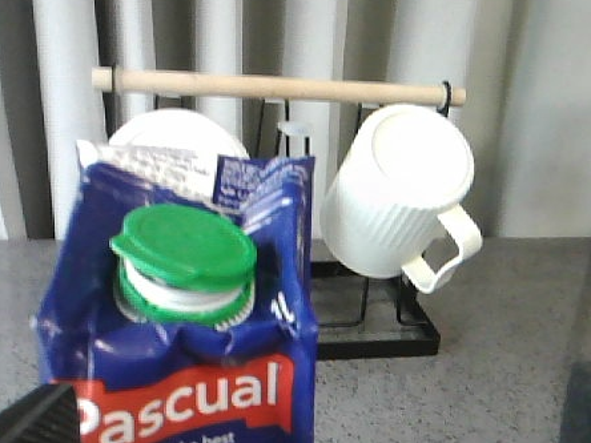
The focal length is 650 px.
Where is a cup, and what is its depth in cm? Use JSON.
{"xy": [397, 190], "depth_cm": 38.1}
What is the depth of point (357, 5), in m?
0.574
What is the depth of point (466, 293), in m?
0.565
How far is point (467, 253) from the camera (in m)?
0.393
